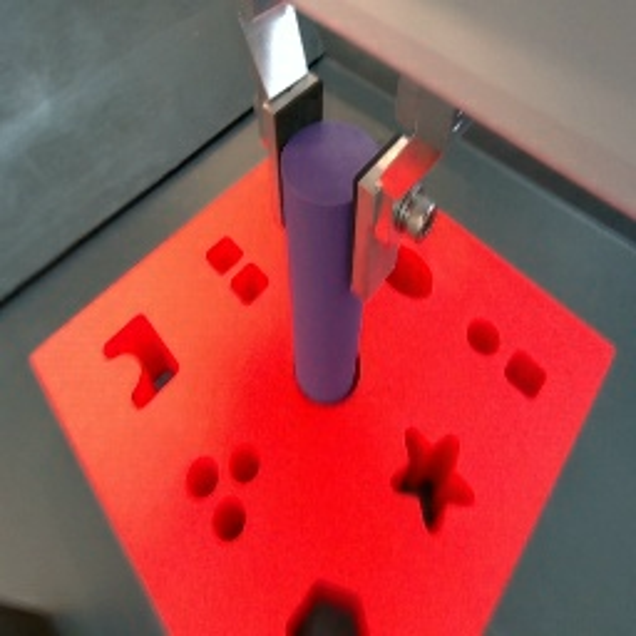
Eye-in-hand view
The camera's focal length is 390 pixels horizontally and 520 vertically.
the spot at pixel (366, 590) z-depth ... 15.7 centimeters
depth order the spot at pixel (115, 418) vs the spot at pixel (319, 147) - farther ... The spot at pixel (115, 418)
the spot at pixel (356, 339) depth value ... 17.4 centimeters
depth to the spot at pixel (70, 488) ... 22.3 centimeters
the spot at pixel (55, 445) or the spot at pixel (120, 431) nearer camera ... The spot at pixel (120, 431)
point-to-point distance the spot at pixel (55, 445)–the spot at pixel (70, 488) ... 2.5 centimeters
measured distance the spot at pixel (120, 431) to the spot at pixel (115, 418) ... 0.6 centimeters
